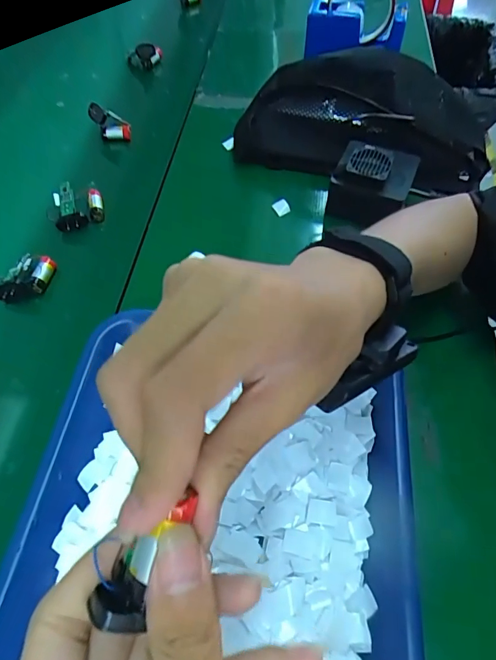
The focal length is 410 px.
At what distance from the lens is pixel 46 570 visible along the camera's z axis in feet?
0.88

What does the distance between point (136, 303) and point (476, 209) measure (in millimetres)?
497

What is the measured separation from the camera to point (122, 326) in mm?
347

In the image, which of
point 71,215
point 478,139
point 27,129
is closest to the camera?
point 71,215

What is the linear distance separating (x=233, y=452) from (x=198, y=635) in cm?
5.3

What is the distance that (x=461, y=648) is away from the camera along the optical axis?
279 mm

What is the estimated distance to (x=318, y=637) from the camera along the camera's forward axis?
0.24 meters

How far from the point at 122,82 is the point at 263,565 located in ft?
2.19

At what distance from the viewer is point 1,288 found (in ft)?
1.29

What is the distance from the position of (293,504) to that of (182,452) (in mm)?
198

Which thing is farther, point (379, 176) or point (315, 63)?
point (315, 63)

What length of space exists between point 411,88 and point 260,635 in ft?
1.97

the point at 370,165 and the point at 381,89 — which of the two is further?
the point at 381,89

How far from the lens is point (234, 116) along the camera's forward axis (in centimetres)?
56.6

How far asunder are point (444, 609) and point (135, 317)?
0.32m

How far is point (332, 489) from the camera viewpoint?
287mm

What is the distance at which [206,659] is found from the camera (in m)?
0.12

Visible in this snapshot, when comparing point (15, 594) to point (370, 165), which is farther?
point (370, 165)

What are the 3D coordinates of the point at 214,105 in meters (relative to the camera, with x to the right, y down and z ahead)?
(-0.046, -0.312, 0.575)

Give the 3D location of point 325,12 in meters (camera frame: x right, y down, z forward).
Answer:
(0.102, -0.418, 0.545)

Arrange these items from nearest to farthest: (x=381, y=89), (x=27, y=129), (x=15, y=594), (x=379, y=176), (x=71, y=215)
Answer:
1. (x=15, y=594)
2. (x=379, y=176)
3. (x=71, y=215)
4. (x=381, y=89)
5. (x=27, y=129)

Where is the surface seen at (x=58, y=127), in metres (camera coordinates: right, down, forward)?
(-0.269, -0.287, 0.588)

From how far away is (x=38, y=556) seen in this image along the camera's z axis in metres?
0.27
